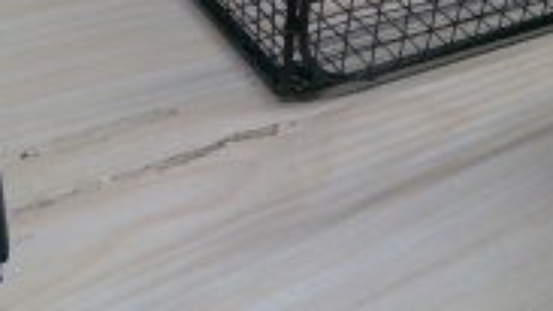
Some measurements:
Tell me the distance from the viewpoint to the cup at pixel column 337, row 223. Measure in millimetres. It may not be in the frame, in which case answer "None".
None

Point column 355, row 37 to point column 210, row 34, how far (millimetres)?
64 millimeters.

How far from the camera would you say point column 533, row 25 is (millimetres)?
293 millimeters.

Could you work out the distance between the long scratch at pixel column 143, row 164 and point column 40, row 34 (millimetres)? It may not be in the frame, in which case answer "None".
96 millimeters.

